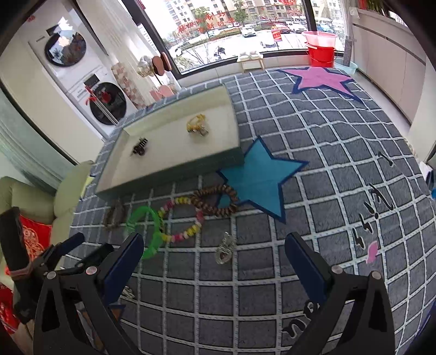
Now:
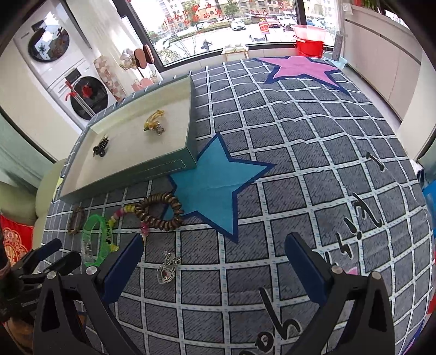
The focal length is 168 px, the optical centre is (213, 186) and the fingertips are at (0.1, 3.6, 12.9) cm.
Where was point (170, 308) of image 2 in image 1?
[226, 287]
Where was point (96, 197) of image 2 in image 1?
[138, 193]
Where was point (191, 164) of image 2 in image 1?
[240, 161]
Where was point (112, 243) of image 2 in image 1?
[163, 232]
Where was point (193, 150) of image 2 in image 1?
[241, 150]
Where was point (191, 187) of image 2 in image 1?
[241, 180]
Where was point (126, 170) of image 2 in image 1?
[173, 167]
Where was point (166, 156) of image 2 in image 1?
[216, 155]
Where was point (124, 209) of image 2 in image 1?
[175, 201]
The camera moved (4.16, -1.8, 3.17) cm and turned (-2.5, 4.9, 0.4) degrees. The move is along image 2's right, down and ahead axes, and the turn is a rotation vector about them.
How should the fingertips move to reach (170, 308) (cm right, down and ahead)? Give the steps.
Same point in image 1: (226, 287)
Lens distortion: too large to triangulate
Depth by eye ≈ 12.4 cm
Right of the camera ≈ -4.0 cm
Down from the camera ≈ 11.6 cm
Offset = (right, down, depth) - fingertips = (-4.0, 11.6, 12.4) - (0.1, 3.6, 12.9) = (-4.1, 8.0, -0.5) cm
Is that point where the fingertips would close? no
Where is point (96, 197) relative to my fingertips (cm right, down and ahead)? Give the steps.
Same point in image 1: (138, 193)
Lens distortion: too large to triangulate
Depth by eye ≈ 22.5 cm
Right of the camera ≈ -19.0 cm
Down from the camera ≈ 1.8 cm
Offset = (right, down, depth) - fingertips = (-19.0, 1.8, 22.5) - (0.1, 3.6, 12.9) = (-19.1, -1.8, 9.6) cm
Is that point where the fingertips would close? no
